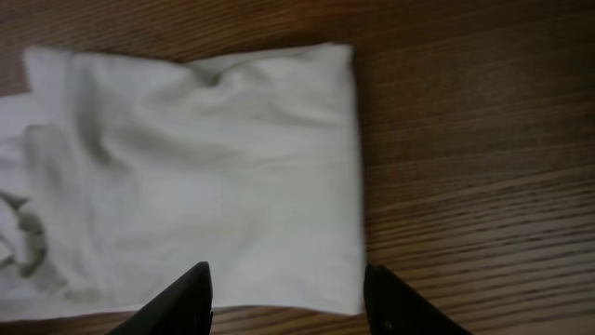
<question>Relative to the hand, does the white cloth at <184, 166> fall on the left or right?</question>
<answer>left</answer>
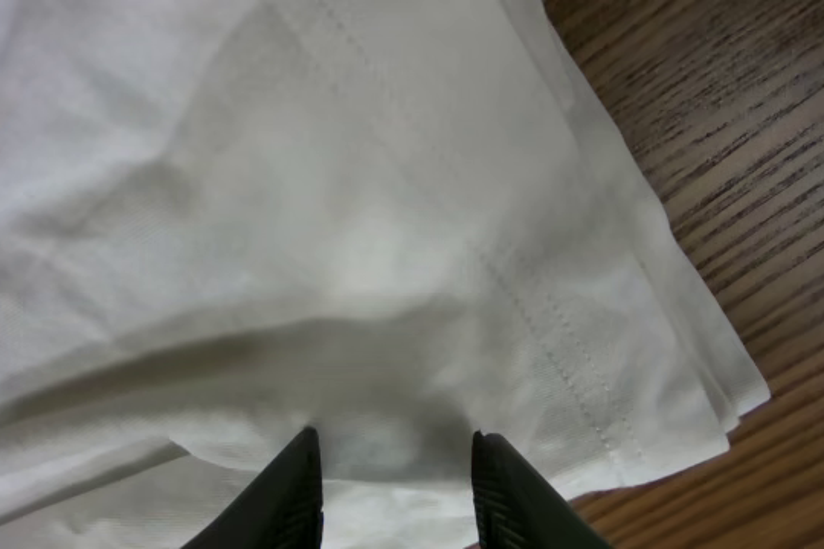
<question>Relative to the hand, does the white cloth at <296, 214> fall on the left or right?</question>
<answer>left</answer>
